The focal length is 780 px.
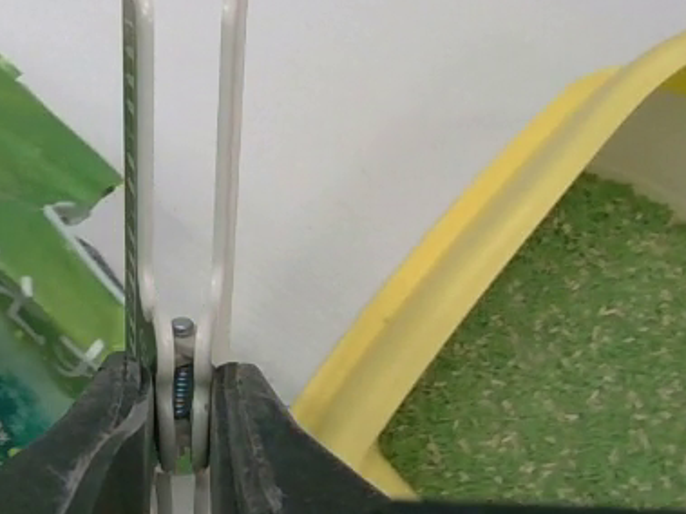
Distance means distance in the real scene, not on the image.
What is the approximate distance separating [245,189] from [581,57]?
25.5cm

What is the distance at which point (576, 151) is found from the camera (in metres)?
0.361

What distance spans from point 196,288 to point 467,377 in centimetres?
16.0

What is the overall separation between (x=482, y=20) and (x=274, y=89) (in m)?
0.159

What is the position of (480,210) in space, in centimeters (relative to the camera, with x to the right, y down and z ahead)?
(6.5, -2.3, 40.6)

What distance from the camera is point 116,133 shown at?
485 millimetres

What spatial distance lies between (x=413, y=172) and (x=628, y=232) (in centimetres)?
13.1

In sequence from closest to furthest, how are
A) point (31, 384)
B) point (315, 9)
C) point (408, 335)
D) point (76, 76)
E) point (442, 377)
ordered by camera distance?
point (31, 384)
point (408, 335)
point (442, 377)
point (76, 76)
point (315, 9)

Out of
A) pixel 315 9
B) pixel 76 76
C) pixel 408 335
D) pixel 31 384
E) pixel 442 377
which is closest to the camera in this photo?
pixel 31 384

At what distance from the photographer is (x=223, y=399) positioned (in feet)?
0.370

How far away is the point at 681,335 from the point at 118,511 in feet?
1.491

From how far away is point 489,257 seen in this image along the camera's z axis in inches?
13.59

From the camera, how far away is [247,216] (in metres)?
0.478

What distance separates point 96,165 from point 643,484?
327mm

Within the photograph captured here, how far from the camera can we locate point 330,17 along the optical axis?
1.809 ft

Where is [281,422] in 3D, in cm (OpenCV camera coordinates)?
(-0.8, 2.2, 10.2)

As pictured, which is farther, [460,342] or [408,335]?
[460,342]

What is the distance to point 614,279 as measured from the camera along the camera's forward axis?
48.9 centimetres

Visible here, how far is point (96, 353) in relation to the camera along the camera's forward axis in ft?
0.822

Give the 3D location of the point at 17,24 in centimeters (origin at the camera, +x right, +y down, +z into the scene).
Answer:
(-22.2, -16.0, 50.5)

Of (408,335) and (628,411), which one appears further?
(628,411)

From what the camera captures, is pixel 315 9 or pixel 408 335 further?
pixel 315 9

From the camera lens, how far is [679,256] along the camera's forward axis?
0.503m
